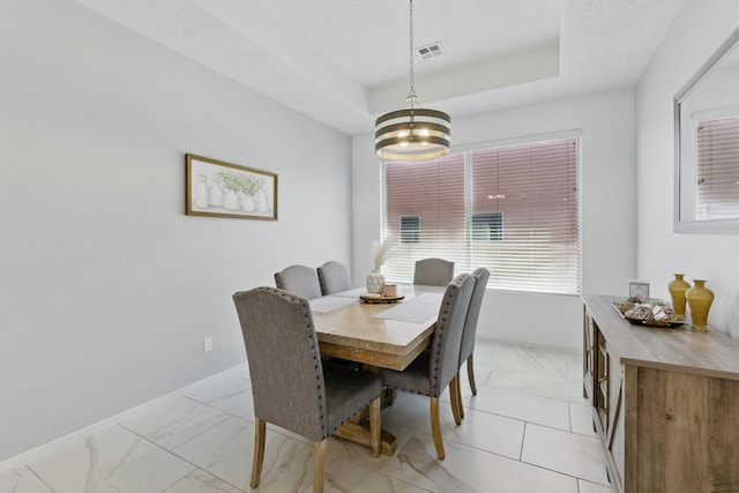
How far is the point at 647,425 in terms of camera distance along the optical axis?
1.20 meters

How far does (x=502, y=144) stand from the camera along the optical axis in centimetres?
382

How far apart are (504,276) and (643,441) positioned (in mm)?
2774

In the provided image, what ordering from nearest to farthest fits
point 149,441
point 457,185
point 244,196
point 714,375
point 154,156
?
point 714,375 < point 149,441 < point 154,156 < point 244,196 < point 457,185

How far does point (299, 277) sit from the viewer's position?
271 cm

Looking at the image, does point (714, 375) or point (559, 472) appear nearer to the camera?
point (714, 375)

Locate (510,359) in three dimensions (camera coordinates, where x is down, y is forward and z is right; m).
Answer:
(1.12, 3.31, 1.40)

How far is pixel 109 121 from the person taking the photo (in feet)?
7.34

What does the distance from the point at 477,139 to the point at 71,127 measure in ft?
12.1

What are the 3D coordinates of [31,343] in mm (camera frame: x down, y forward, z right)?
(555, 1916, -1932)

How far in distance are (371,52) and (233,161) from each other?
1654 millimetres

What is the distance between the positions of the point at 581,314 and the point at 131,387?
13.3ft

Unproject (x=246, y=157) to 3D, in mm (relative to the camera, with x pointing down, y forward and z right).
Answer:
(-854, 3217, -1181)

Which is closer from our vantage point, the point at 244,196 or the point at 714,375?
the point at 714,375

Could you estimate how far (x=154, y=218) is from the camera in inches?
98.4

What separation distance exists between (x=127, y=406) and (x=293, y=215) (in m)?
2.25

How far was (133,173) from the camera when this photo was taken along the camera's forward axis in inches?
93.1

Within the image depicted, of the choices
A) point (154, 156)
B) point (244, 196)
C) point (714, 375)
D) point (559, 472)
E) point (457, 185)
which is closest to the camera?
point (714, 375)

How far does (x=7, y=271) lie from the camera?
1.83 metres

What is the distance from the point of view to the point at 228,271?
3.07m

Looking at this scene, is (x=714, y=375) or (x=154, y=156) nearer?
(x=714, y=375)

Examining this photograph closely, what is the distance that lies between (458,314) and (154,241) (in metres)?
2.24

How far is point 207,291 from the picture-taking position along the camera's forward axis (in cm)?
289
